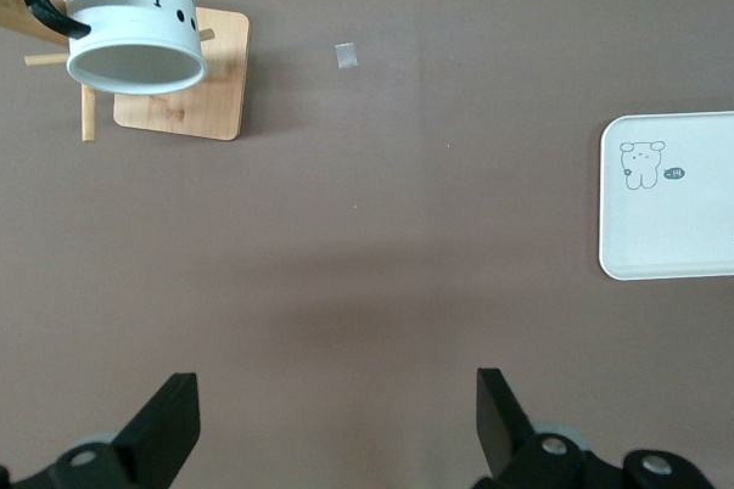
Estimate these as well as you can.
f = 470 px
relative position of the cup at column 129, row 26 wrt fingertips in gripper coords
Measure in cm. Reply in plain English.

14.8 cm left, 16.5 cm up and 15.7 cm forward to get there.

relative position of the handle at column 51, row 17 wrt fingertips in gripper coords
Measure in cm. Reply in plain English.

19.0 cm left, 16.6 cm up and 14.4 cm forward to get there.

